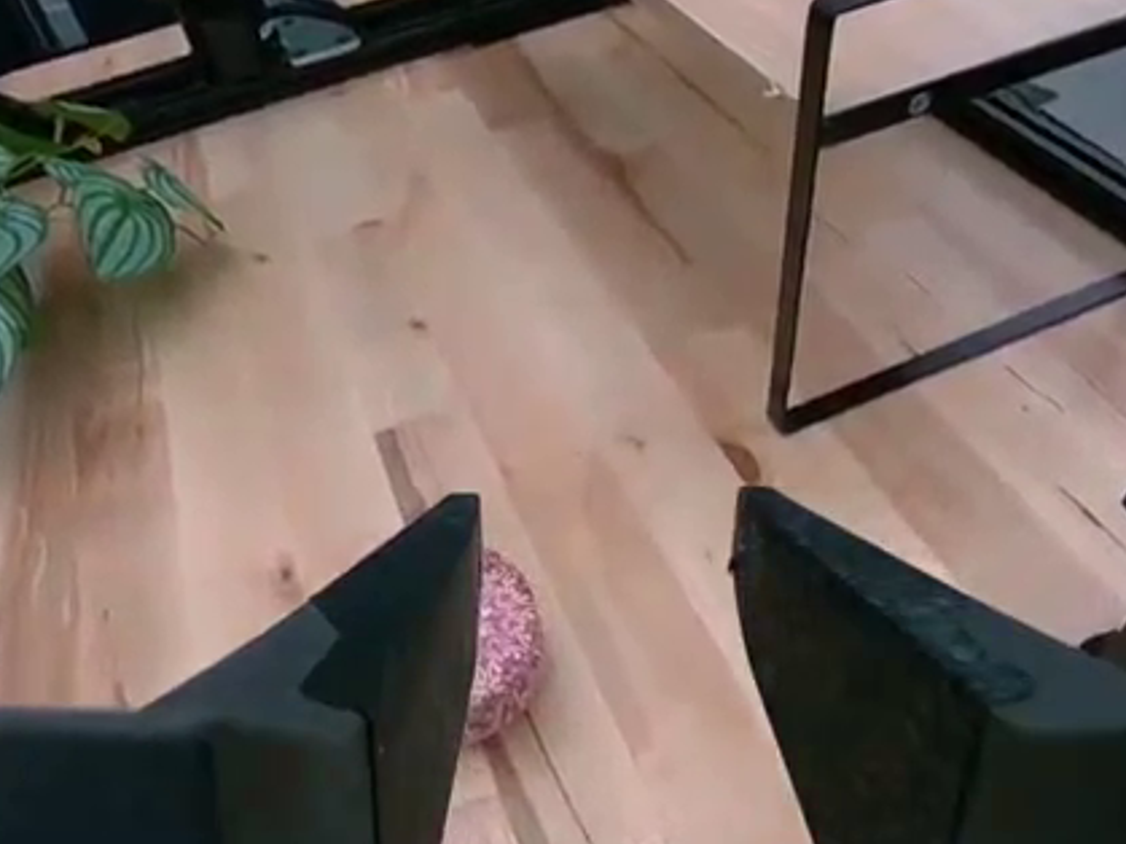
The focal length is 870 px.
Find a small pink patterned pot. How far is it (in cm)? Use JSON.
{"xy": [503, 646], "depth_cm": 27.2}
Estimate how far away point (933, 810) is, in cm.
6.4
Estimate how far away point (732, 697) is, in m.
0.291
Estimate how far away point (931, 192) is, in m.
0.453
